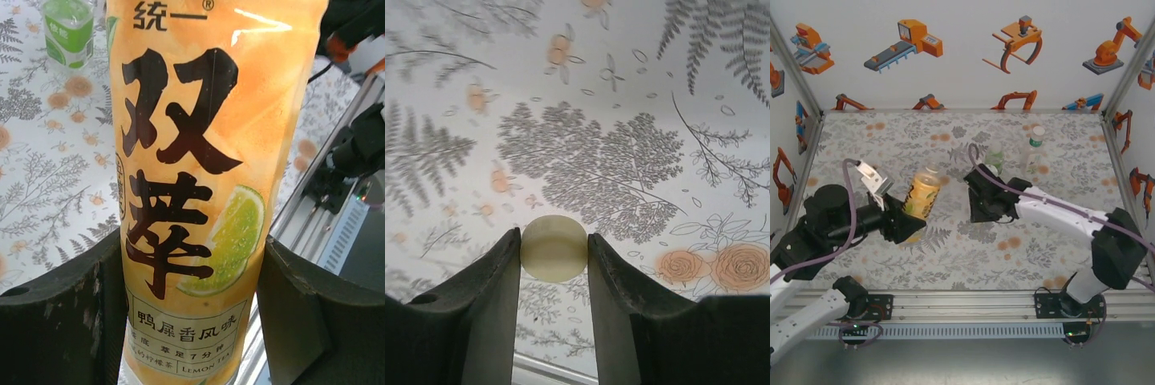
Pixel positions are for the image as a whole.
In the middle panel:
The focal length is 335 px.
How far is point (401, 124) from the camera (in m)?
0.24
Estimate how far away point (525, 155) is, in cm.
22.8
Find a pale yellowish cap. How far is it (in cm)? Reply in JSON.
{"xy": [554, 246], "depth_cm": 13.7}
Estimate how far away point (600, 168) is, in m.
0.22
